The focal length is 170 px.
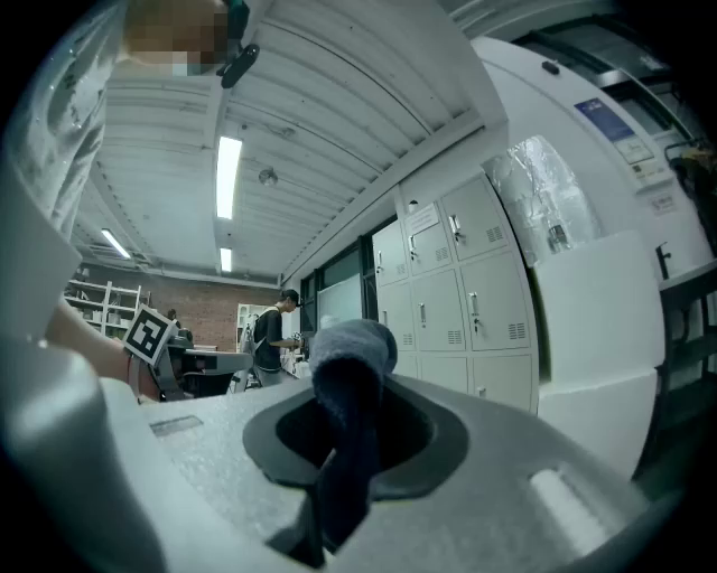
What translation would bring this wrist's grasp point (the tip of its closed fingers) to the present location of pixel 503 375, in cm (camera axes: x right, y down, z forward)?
(64.4, 34.0, 45.2)

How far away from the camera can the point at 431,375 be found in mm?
835

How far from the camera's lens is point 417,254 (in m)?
1.026

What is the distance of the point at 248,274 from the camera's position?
4557 mm

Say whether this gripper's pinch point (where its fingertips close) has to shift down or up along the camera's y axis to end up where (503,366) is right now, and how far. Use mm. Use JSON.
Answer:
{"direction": "down", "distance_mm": 300}

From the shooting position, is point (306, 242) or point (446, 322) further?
point (306, 242)

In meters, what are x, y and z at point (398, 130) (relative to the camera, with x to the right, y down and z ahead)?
(0.405, -1.610, 1.353)

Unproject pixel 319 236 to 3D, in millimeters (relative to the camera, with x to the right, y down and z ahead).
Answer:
(-771, -982, 3221)

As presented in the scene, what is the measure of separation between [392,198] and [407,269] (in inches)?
53.91

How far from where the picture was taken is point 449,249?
2.808 ft

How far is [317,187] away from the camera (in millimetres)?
2091

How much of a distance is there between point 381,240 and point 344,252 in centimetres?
205.5

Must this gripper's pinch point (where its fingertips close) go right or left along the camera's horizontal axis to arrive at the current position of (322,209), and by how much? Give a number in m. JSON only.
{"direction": "left", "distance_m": 0.586}

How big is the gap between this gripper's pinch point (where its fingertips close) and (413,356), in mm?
978

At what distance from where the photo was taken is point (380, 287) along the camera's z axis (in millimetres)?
1258

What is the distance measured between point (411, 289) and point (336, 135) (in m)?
1.711

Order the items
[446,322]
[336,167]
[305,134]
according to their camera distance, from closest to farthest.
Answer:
[446,322] < [305,134] < [336,167]

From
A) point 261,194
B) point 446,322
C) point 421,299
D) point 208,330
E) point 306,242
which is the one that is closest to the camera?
point 446,322

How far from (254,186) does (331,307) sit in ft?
8.201

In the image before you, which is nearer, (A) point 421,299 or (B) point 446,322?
(B) point 446,322

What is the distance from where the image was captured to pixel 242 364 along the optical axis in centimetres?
21.5

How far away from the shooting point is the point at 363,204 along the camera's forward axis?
7.303 feet

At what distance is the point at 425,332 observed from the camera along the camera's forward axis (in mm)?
914

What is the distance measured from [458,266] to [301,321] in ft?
14.290

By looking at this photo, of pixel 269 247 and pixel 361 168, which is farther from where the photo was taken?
pixel 269 247

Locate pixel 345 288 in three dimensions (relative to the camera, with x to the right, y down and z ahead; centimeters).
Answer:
(-24.4, 3.4, 308.5)

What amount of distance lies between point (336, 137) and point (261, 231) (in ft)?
7.397
